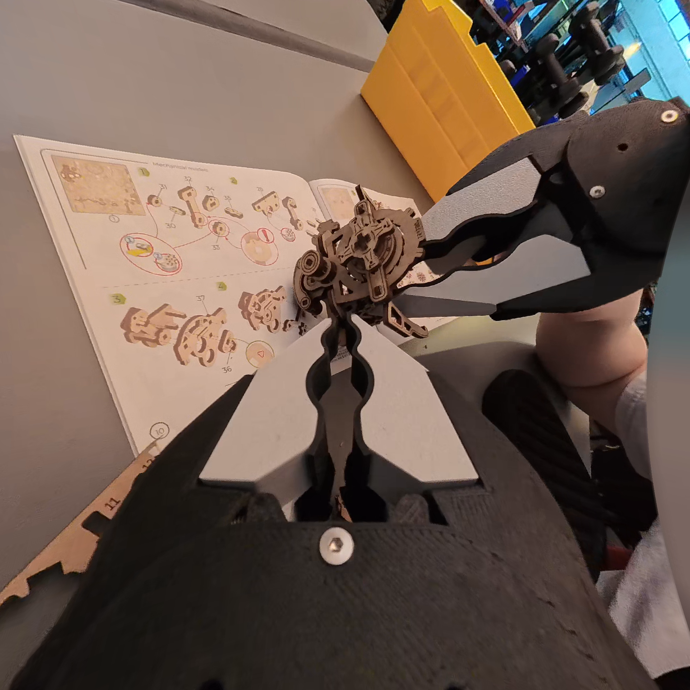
Question: Of pixel (225, 136) and pixel (508, 589), which sits deeper in the scene?
Answer: Pixel (225, 136)

Question: Of pixel (367, 86) and pixel (171, 434), which sits deeper in the scene?
Answer: Pixel (367, 86)

Question: Of pixel (36, 155) and pixel (2, 519), which sits deeper in the scene?
Answer: Pixel (36, 155)

Question: How far into the scene is pixel (642, 579), counting from the camera?
Answer: 9.4in

Question: What distance separates pixel (367, 86) from pixel (508, 589)?
Answer: 17.1in

Question: Please estimate how far pixel (225, 136) lies from pixel (642, 579).
Answer: 18.2in

